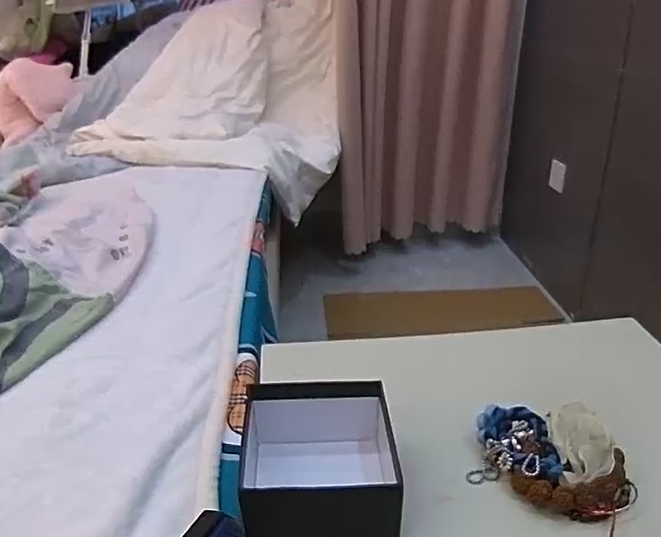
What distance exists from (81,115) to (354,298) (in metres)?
1.10

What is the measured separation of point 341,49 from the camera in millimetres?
1615

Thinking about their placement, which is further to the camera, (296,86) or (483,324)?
(296,86)

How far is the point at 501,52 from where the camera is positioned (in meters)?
1.75

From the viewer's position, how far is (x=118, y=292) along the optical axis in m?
0.70

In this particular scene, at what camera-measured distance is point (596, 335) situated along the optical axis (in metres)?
0.58

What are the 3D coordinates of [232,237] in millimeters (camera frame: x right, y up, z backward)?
(-159, 52, -906)

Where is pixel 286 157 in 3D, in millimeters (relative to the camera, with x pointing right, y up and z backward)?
(-118, 280, -1420)

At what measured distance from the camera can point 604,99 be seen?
1311 millimetres

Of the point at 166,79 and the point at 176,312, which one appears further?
the point at 166,79

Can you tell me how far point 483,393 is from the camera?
0.50m

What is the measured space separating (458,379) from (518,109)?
1.61m

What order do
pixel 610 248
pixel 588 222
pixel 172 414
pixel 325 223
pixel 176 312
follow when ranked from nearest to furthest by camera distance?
1. pixel 172 414
2. pixel 176 312
3. pixel 610 248
4. pixel 588 222
5. pixel 325 223

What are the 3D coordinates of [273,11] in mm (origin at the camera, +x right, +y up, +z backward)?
(-259, 961, -1984)

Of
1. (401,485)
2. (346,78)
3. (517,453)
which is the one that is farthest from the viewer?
(346,78)

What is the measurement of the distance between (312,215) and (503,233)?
723 millimetres

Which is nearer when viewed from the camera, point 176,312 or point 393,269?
point 176,312

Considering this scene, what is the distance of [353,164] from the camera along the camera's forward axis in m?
1.72

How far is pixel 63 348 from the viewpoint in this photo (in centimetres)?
59.3

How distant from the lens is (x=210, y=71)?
1731 millimetres

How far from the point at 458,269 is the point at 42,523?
1654 mm

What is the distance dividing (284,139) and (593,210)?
0.89 metres

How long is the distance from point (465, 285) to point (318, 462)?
140.2 cm
